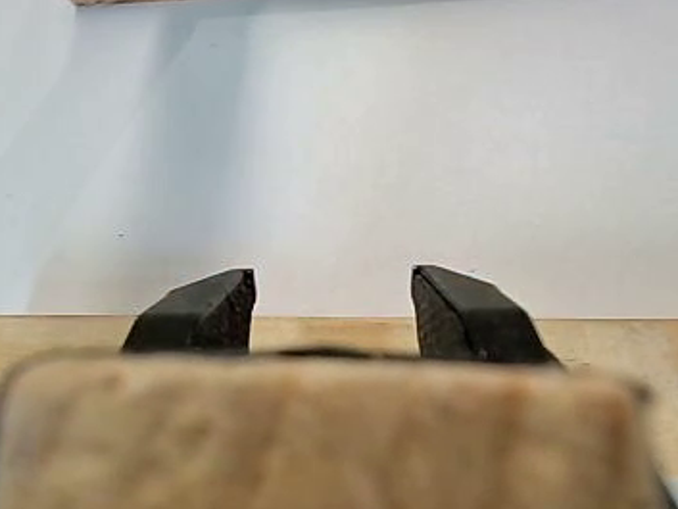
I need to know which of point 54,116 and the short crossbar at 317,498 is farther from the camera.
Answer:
point 54,116
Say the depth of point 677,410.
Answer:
14 cm
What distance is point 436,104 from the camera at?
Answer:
19 cm
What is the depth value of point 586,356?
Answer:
14 cm
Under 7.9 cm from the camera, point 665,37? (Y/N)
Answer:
N
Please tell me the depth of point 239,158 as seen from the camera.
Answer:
20 cm
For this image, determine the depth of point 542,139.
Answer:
18 cm
